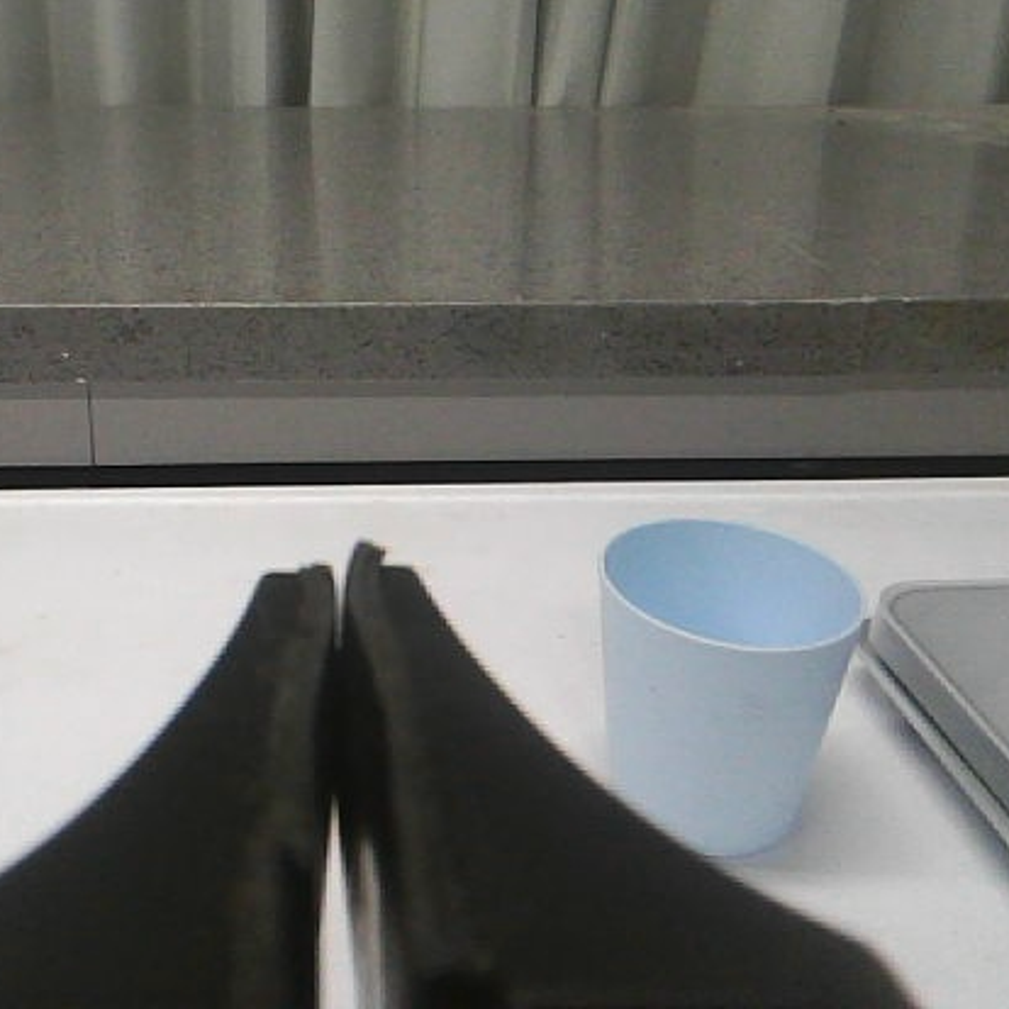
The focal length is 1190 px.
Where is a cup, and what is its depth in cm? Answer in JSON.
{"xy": [725, 681], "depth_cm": 33.9}
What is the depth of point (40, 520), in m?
0.565
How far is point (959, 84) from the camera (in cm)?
101.1
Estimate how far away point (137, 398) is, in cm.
59.1
